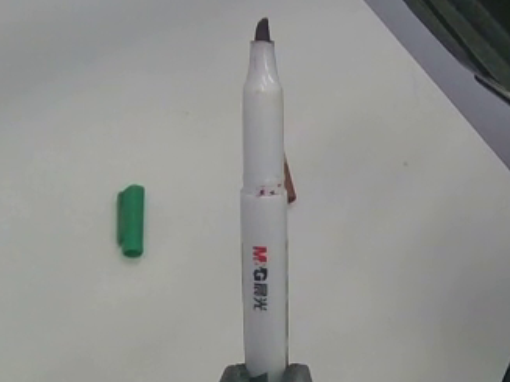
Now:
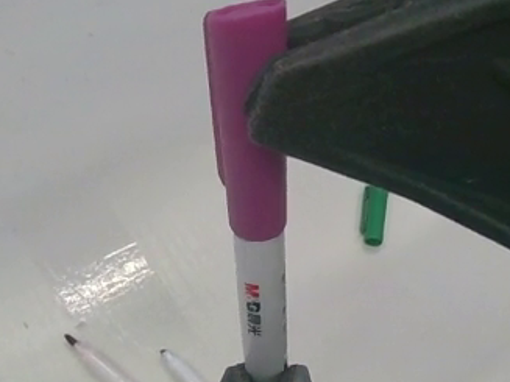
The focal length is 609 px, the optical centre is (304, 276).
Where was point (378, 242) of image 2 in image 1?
[138, 253]
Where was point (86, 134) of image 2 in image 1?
out of view
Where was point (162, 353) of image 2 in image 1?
out of view
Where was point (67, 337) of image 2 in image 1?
out of view
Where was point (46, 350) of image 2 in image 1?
out of view
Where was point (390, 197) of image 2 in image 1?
[148, 203]
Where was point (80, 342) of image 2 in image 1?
out of view
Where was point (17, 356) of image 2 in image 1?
out of view
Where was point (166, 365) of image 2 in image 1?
out of view
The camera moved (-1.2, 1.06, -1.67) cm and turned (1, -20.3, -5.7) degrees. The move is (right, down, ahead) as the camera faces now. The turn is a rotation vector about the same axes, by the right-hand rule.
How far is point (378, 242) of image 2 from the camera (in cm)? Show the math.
Match in image 1: (138, 253)
Lens distortion: small
Without the rotation = (138, 253) rotated by (-1, 20.3, 5.7) degrees = (360, 259)
Disparity in x = 360 − 378 = -18 px
Pixels from centre = 360 − 304 = 56 px
Depth = (focal length × move right − pixels from centre × move ahead) ÷ disparity = (609 × (-1.2) − 56 × (-1.67)) ÷ (-18) = (-730.8 − (-93.52)) ÷ (-18) = -637.28 ÷ (-18) = 35.4 cm
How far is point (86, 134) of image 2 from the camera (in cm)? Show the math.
Match in image 1: out of view, so can't triangulate
Estimated depth ≈ 32.8 cm
